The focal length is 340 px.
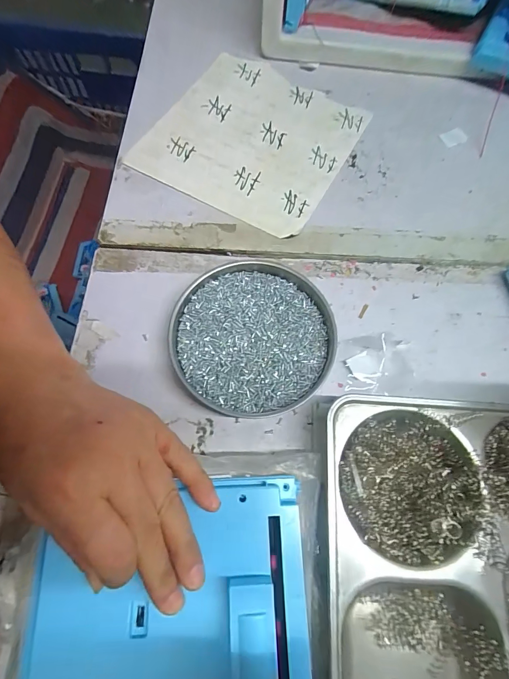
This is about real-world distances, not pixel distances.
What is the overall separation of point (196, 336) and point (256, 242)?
0.370 feet

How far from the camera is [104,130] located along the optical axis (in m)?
1.006

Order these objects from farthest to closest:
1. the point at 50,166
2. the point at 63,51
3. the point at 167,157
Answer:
the point at 50,166 → the point at 63,51 → the point at 167,157

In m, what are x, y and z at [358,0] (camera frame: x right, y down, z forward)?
(0.139, -0.455, 0.462)

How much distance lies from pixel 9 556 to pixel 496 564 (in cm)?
32.1

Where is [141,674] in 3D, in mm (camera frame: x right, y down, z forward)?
(-60, 178, 184)

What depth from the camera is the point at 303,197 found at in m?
0.359

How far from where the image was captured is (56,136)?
1098 mm

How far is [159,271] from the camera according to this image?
332mm

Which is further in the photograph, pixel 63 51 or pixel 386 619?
pixel 63 51

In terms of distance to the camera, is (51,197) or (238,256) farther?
(51,197)

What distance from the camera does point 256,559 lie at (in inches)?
8.01

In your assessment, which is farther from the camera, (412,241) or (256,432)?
(412,241)

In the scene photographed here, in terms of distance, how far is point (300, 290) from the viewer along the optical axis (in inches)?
12.32

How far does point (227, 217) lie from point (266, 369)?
163 millimetres

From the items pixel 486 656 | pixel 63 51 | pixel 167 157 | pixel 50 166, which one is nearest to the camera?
pixel 486 656

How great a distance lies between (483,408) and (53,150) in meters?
1.387

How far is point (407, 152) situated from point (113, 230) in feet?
1.101

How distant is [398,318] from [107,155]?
113.2 centimetres

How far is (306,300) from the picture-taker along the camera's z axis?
31.0cm

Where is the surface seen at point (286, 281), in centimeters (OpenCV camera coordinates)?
(2.9, -5.3, 31.6)

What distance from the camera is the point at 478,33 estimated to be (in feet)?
1.423

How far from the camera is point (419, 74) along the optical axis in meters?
0.446
